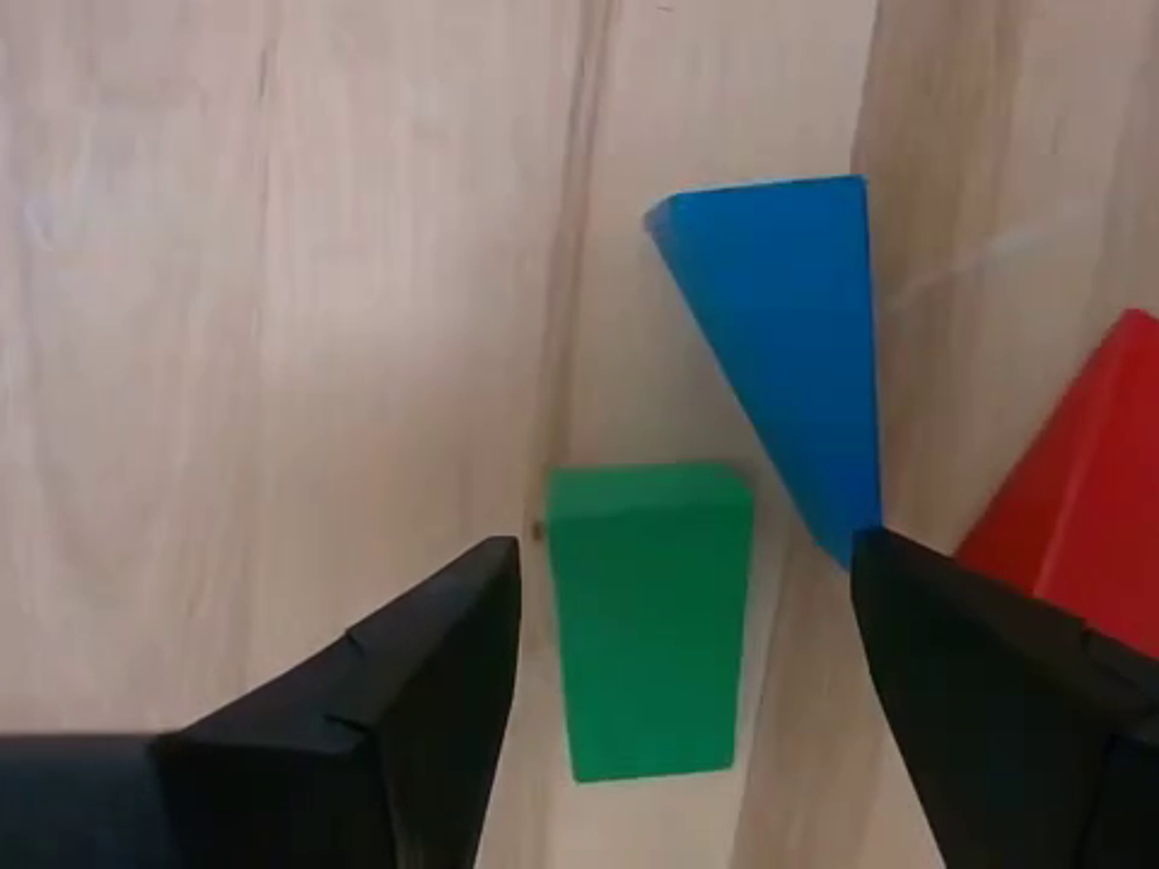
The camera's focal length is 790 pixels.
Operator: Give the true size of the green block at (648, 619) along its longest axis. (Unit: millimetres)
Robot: 55
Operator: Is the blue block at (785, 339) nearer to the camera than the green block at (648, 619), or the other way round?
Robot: blue block
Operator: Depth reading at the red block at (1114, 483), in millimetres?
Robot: 128
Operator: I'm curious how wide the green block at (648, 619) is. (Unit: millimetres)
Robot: 30
